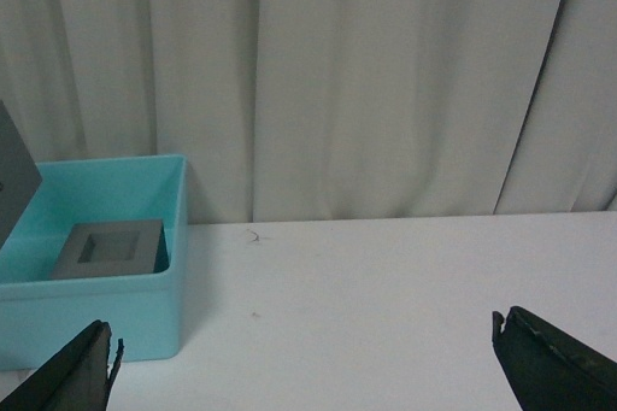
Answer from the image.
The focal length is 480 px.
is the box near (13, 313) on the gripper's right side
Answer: no
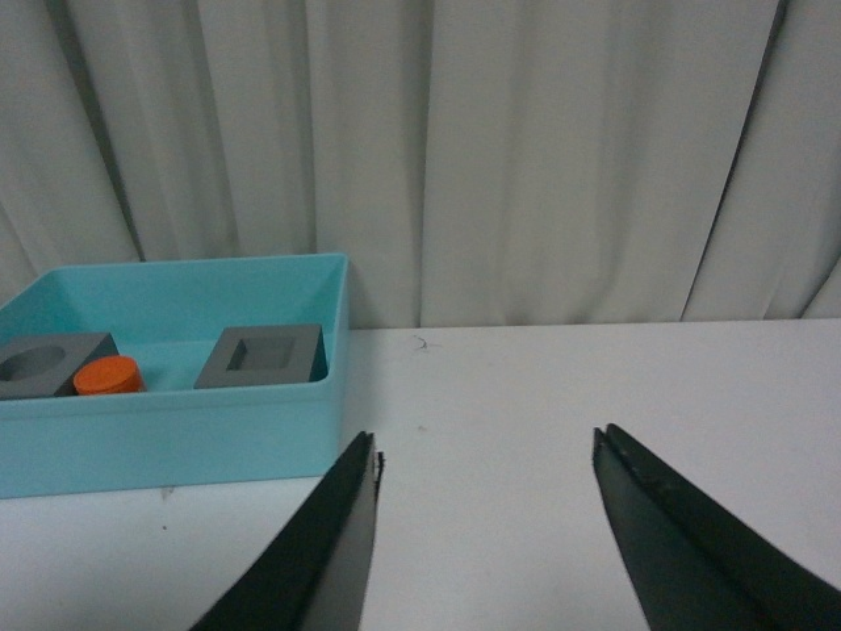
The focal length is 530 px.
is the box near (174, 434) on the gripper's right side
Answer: no
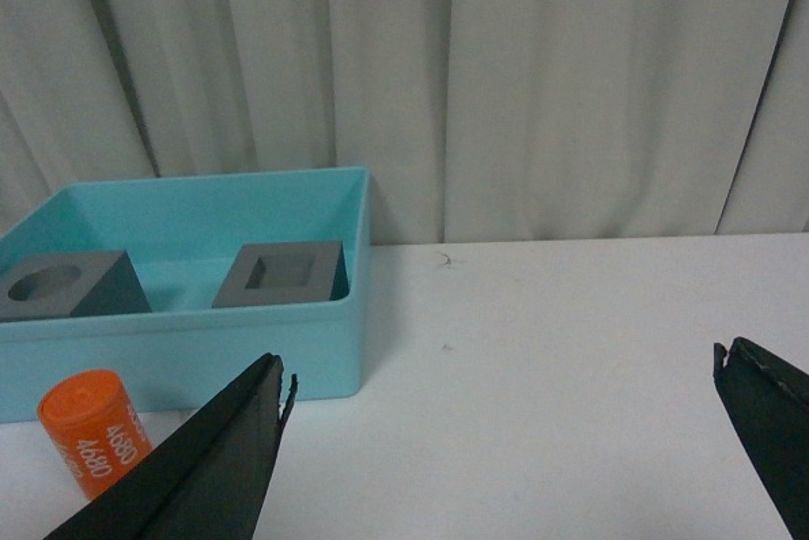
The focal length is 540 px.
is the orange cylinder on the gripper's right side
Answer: no
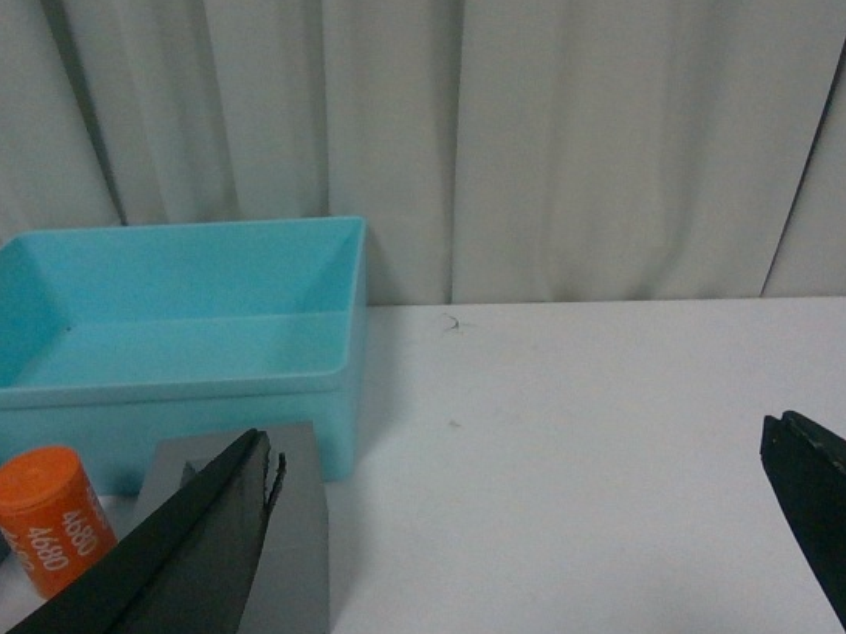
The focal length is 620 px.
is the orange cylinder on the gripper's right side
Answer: no
